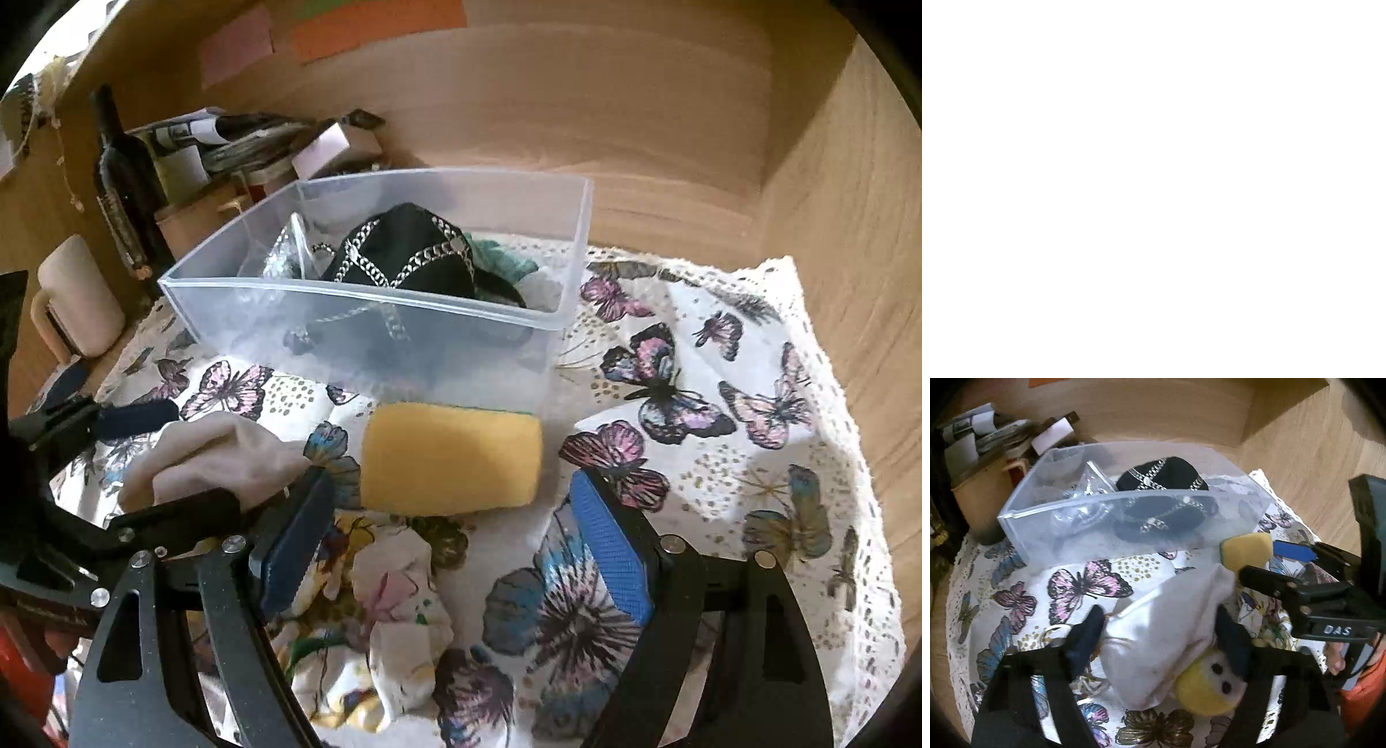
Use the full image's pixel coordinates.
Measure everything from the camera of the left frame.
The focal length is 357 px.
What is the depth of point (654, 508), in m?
0.121
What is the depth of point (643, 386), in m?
0.162
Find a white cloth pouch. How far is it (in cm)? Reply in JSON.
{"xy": [213, 454], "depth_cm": 11.0}
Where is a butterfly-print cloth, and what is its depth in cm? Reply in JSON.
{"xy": [719, 403], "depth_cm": 15.0}
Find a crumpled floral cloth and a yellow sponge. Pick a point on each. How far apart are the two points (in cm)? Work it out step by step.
Crumpled floral cloth: pixel (398, 621), depth ~ 9.3 cm
Yellow sponge: pixel (452, 457), depth ~ 11.6 cm
Gap in the image plane ~ 5.3 cm
Depth gap = 11.6 - 9.3 = 2.3 cm
Total distance = sqrt(gap in the image plane**2 + depth gap**2) = sqrt(5.3**2 + 2.3**2) = 5.8 cm
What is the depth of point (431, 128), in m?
0.308
